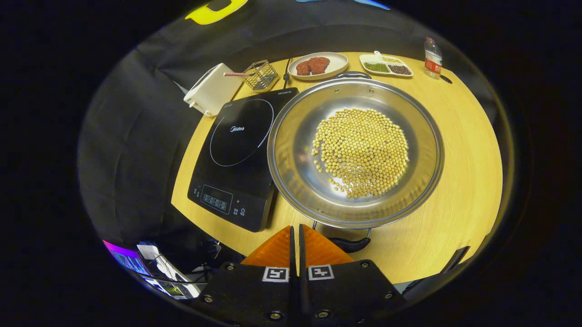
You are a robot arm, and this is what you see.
Input: Is the surface at [189, 193] nearer the camera than the surface at [266, 189] is?
Output: No
Input: Is the surface at [363, 115] nearer the camera than the surface at [388, 261] is?
Output: No
Input: Is the surface at [246, 158] nearer the camera than the surface at [244, 63] is?
Output: Yes
Input: how far apart the surface at [363, 115] and the surface at [189, 193]
In cm, please.
Output: 48.2
Input: How long would a straight line from the surface at [388, 261] to the surface at [210, 164] be (cm)?
Output: 44.8
Input: Are the camera and the surface at [210, 164] separated by more than 20 cm?
Output: Yes
